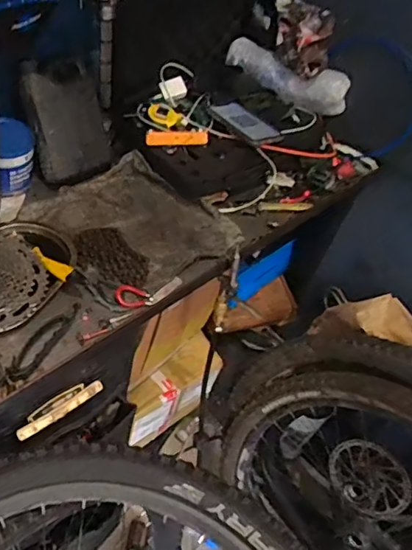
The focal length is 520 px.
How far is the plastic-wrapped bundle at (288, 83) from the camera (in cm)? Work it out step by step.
Edges: (226, 56), (346, 99)
True span: about 25.2 cm
Span in pixels = sqrt((346 - 226)^2 + (99 - 56)^2) = 127 px
Distance = focal length * true span / span in pixels = 520 * 25.2 / 127 = 103.2 cm
